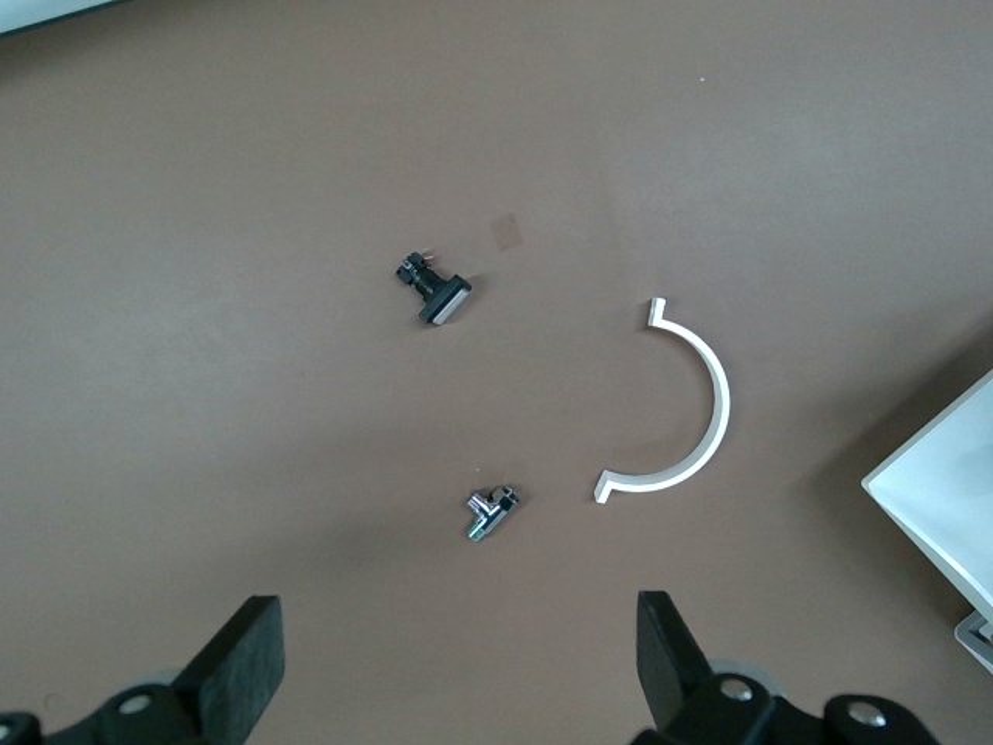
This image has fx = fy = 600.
Measured against the claw, the white curved strip lies right.
The forward offset of the white curved strip from the gripper's fingertips along the approach axis is 38.8 cm.
